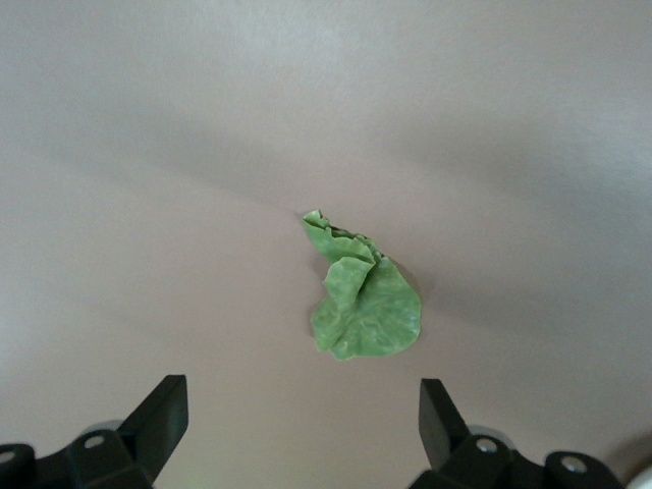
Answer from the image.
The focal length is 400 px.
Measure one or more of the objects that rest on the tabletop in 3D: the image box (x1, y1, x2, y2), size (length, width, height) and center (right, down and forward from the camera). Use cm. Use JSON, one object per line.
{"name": "green lettuce leaf", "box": [303, 210, 421, 360], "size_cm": [14.1, 9.4, 2.4], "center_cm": [3.1, 4.2, 33.8]}

